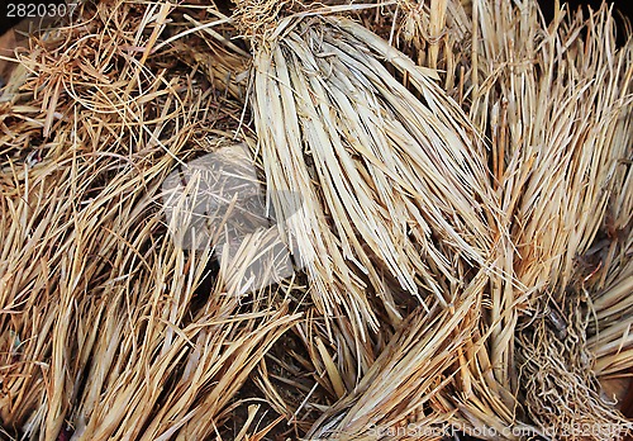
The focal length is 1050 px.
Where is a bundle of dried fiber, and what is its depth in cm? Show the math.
Pixel: (366, 169)
Endpoints: (293, 19), (442, 303)
Span in pixels = √((442 - 293)² + (303 - 19)²) = 321 px
Physical span ≈ 21.0 cm
Distance = focal length × physical span / span in pixels = 1050 × 21.0 / 321 = 68.7 cm
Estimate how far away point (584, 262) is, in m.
0.758
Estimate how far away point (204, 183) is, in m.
0.722
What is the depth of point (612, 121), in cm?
75.8
